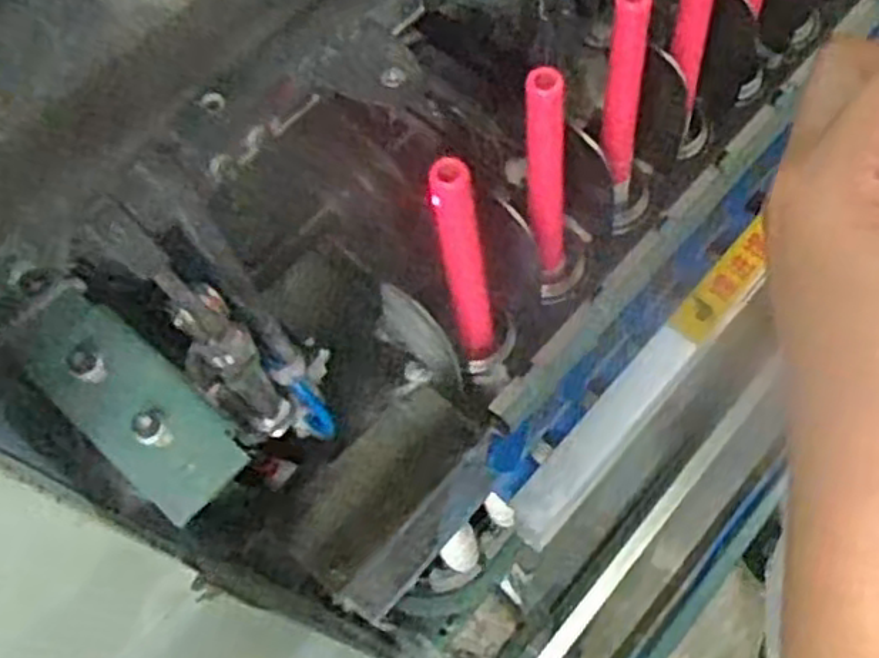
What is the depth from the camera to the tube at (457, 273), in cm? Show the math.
Edge pixels: (445, 157), (478, 364)
Physical span across the view ≈ 11.2 cm
Span in pixels = √((478 − 445)² + (364 − 157)²) = 210 px
Focal length ≈ 900 px
Distance from the camera = focal length × physical span / span in pixels = 900 × 11.2 / 210 = 48.0 cm
